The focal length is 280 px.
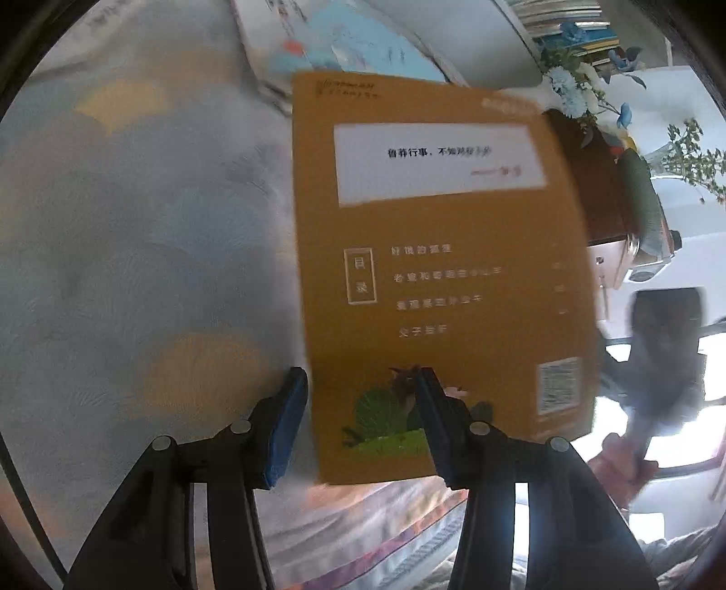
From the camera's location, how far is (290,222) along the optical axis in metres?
0.129

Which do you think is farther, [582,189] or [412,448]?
[582,189]

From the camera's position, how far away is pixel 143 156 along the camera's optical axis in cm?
8.1

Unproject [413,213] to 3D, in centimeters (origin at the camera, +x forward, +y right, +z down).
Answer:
(12.2, 2.4, -4.1)

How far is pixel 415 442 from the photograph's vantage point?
129 millimetres

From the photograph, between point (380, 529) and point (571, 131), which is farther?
point (571, 131)

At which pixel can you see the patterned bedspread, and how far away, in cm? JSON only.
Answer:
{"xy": [135, 250], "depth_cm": 8.1}

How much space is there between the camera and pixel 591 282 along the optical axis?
11.6 cm

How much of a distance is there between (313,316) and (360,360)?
3.0 cm

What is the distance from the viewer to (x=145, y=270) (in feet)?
0.273

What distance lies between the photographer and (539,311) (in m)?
0.117

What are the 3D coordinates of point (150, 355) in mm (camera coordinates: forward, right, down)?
(81, -78, 19)

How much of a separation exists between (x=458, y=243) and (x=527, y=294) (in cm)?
4.2

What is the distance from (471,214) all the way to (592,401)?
0.432ft

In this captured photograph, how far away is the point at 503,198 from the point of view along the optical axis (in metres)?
0.121

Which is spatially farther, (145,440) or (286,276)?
(286,276)

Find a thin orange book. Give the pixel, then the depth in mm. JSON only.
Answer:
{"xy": [435, 272], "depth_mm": 120}

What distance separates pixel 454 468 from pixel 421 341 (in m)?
0.062

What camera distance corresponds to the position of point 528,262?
0.119 meters
